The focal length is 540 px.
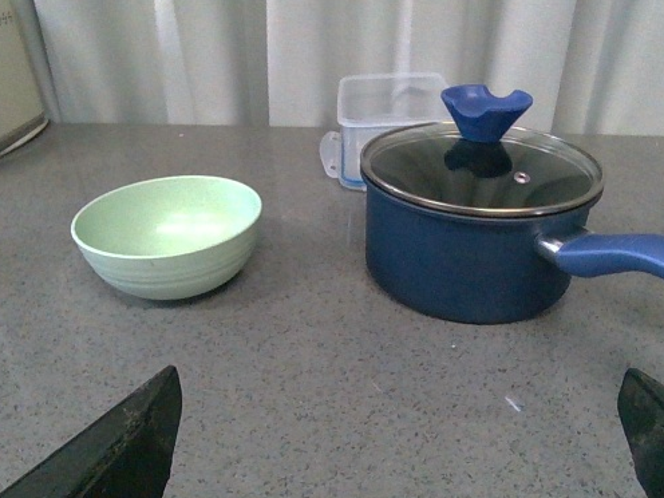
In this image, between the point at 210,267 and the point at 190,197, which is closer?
the point at 210,267

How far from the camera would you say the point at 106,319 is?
375 mm

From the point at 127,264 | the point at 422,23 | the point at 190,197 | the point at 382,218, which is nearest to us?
the point at 127,264

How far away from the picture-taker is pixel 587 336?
35.2 cm

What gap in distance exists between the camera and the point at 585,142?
0.695m

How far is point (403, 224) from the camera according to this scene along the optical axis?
0.348 meters

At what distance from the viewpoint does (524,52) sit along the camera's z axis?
2.221ft

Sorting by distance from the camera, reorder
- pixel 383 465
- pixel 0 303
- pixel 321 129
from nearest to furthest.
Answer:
pixel 383 465 → pixel 0 303 → pixel 321 129

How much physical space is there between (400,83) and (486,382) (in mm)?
506

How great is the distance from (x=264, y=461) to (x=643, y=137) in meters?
0.689

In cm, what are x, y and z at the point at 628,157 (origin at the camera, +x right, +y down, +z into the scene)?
(36.7, -11.4, 64.9)

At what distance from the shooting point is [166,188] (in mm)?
447

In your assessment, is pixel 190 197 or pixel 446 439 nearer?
pixel 446 439

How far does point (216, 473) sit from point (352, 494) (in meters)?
0.069

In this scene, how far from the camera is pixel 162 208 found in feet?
1.467

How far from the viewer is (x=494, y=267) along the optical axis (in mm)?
334

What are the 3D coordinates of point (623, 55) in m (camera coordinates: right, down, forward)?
(0.380, -0.252, 0.686)

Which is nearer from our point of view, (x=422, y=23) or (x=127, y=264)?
(x=127, y=264)

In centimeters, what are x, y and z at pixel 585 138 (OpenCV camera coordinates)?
(34.3, -14.9, 71.2)

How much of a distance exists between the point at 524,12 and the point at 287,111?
0.332m

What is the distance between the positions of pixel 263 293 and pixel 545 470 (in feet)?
0.737

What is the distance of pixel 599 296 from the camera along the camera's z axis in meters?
0.391

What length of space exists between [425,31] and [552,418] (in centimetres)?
54.1
